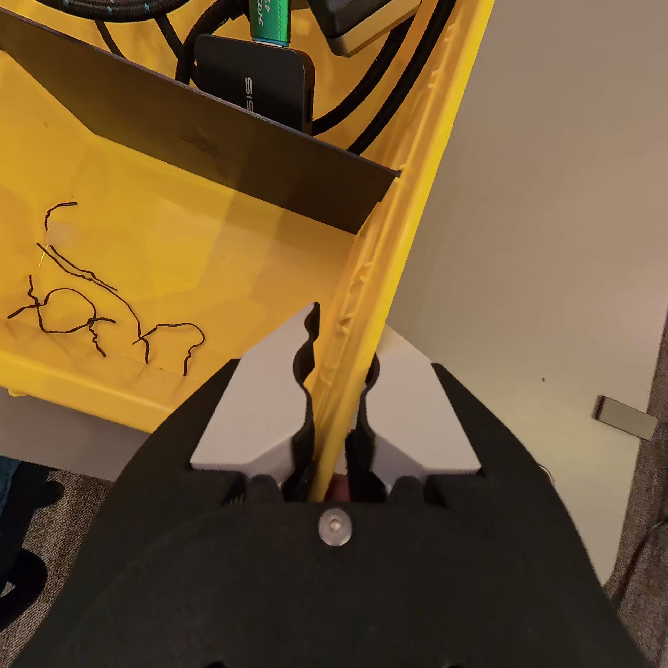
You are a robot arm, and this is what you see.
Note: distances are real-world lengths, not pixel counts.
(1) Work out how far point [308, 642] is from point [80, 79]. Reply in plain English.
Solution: roughly 8.5 inches
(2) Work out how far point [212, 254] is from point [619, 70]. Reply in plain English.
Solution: roughly 13.5 inches
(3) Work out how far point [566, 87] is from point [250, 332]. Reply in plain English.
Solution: roughly 11.9 inches
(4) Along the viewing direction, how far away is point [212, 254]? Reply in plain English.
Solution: 7.3 inches, roughly.
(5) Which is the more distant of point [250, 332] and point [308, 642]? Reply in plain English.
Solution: It would be point [250, 332].
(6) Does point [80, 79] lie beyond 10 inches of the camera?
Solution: no
